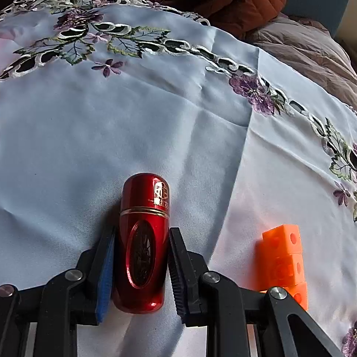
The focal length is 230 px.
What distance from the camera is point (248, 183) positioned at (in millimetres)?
160

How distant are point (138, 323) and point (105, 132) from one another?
118mm

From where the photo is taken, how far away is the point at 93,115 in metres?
0.147

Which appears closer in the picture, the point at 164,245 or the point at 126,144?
the point at 164,245

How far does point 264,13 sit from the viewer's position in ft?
1.326

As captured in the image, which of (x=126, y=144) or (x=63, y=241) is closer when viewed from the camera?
(x=63, y=241)

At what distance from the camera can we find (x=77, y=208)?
0.116m

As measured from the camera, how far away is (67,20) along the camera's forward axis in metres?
0.207

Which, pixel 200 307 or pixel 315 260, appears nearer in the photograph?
pixel 200 307

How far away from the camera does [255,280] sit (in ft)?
0.422

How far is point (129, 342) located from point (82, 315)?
0.050 m

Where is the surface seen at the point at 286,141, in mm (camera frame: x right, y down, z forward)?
(105, -35, 198)

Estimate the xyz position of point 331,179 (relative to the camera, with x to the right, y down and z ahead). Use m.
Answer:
(0.162, 0.002, 0.198)

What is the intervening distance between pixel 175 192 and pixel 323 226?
139 mm

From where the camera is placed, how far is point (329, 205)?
0.592 feet

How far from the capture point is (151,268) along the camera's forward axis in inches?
3.80

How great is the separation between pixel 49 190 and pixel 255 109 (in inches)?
7.41
